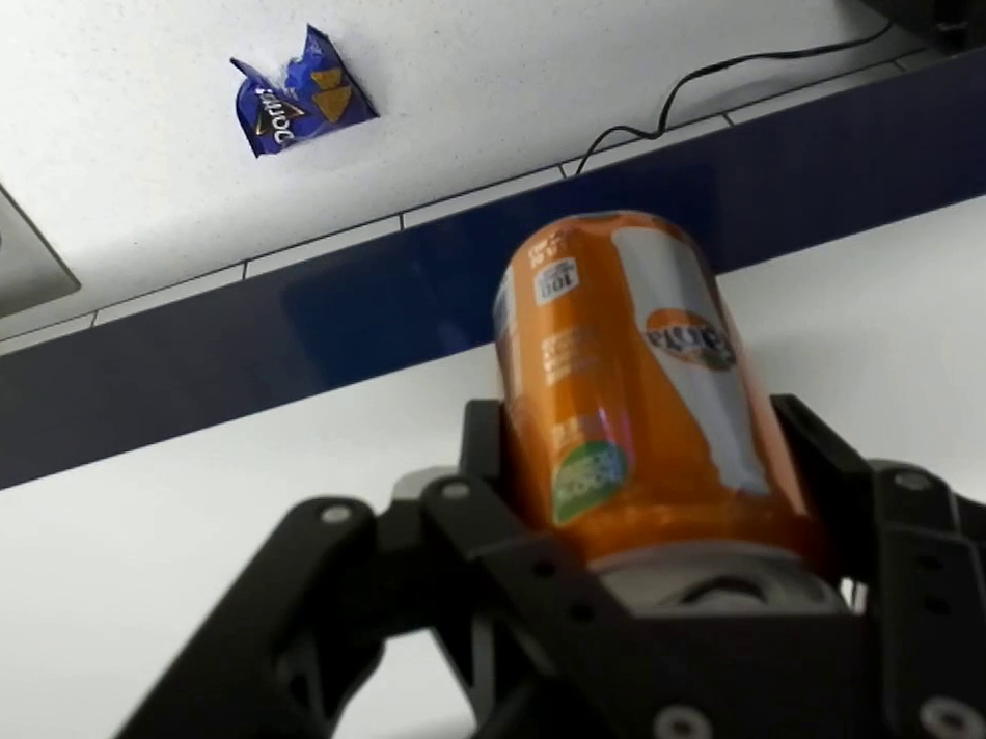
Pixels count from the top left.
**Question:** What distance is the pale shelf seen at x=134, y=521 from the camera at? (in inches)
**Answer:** 9.6

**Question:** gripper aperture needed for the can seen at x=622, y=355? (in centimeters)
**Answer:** 4.7

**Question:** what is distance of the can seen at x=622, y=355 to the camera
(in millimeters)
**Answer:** 141

